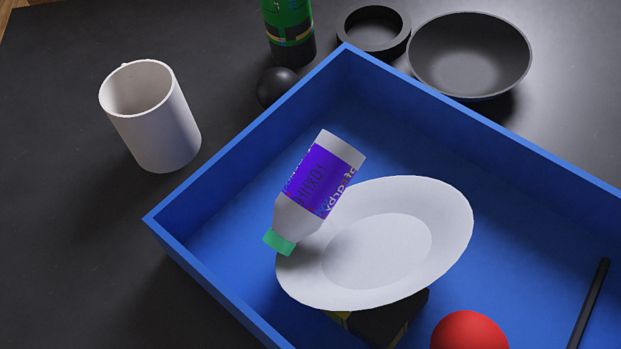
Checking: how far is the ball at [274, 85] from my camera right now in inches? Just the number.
25.5

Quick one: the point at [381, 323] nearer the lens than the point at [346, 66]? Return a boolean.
True

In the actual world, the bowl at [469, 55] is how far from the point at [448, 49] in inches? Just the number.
1.1

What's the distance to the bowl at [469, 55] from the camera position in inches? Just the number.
27.9

